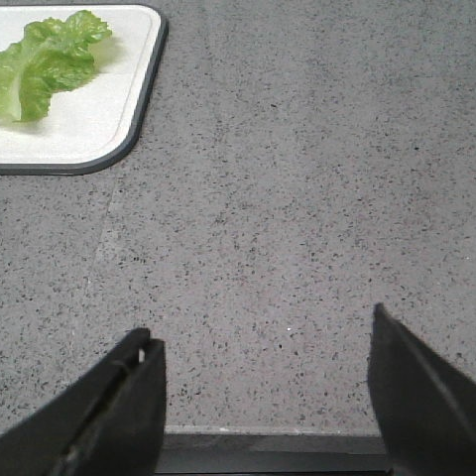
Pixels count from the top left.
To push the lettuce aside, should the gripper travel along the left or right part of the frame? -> left
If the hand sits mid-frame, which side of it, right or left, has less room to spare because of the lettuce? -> left
